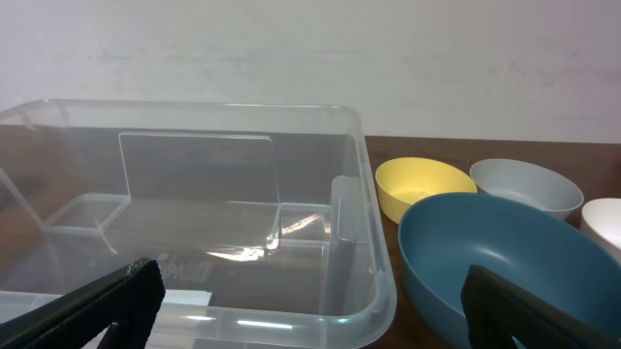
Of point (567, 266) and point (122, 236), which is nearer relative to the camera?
point (567, 266)

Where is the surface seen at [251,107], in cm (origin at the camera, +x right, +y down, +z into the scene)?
(-6.3, -7.4, 35.3)

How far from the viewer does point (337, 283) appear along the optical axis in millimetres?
298

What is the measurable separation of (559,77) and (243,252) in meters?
0.579

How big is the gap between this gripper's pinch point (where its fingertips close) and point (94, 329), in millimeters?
54

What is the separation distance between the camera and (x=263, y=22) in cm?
49.6

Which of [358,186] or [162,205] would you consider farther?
[162,205]

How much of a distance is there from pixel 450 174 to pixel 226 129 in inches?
11.75

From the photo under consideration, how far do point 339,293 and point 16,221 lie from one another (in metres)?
0.355

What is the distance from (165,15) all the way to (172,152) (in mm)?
273

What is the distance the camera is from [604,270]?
251mm

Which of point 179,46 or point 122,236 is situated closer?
point 122,236

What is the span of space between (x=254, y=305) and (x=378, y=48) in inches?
16.97

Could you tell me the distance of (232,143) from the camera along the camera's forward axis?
370mm

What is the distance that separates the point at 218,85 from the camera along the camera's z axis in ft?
1.834

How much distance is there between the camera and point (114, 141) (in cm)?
37.8

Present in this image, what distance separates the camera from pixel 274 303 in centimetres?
28.1

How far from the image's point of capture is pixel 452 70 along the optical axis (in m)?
0.526

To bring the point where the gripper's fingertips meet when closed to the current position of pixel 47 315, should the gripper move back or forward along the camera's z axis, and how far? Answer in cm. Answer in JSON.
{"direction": "back", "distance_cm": 3.5}

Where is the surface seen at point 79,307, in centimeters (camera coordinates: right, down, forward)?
(-4.7, 2.8, 6.4)

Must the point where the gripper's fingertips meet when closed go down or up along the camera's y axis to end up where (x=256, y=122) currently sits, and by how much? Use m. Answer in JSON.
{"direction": "up", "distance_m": 0.092}

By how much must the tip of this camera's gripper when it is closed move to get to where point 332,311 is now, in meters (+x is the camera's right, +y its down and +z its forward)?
(0.022, 0.086, 0.180)

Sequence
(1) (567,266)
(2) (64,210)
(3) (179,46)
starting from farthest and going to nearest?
(3) (179,46)
(2) (64,210)
(1) (567,266)

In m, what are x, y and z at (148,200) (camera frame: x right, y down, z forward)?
(-0.211, 0.036, 0.416)

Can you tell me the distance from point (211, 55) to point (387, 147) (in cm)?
34.4

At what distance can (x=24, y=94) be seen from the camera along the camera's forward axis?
24.23 inches

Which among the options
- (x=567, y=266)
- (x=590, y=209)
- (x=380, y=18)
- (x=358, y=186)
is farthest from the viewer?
(x=380, y=18)
